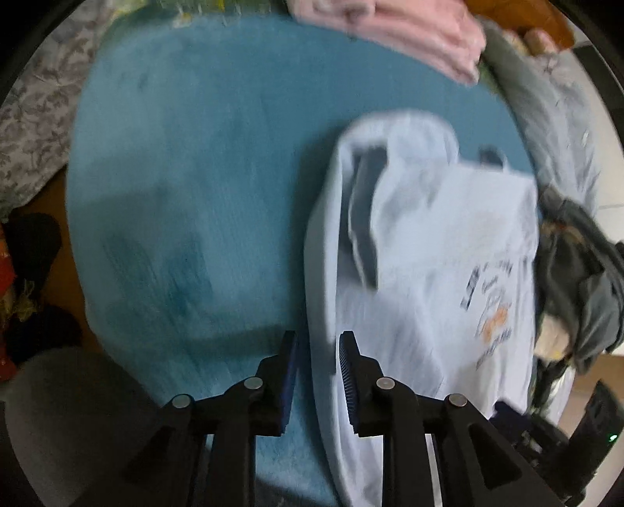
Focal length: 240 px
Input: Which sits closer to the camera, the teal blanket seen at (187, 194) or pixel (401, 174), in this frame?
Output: the teal blanket seen at (187, 194)
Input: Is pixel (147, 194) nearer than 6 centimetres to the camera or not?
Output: nope
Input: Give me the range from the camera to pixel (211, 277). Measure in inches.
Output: 4.5 inches
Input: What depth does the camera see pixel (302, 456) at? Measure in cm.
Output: 13.5 centimetres
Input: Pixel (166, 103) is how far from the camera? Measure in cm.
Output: 9.9 centimetres
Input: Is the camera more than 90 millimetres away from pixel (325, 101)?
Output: yep
